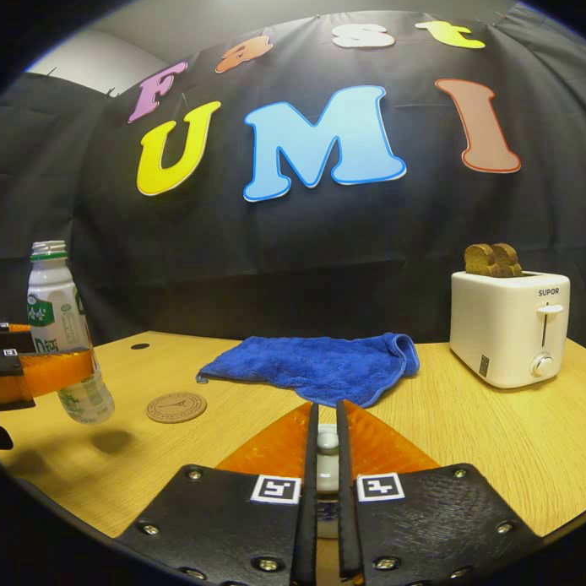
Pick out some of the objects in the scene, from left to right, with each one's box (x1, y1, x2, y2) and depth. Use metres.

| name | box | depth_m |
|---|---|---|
| colorful letter cutout | [137, 101, 221, 196] | 0.586 |
| round wooden coaster | [146, 392, 207, 423] | 0.292 |
| blue towel | [197, 333, 420, 408] | 0.379 |
| colorful letter cutout | [243, 85, 407, 202] | 0.474 |
| colorful letter cutout | [435, 79, 521, 173] | 0.441 |
| white toaster | [450, 271, 570, 388] | 0.251 |

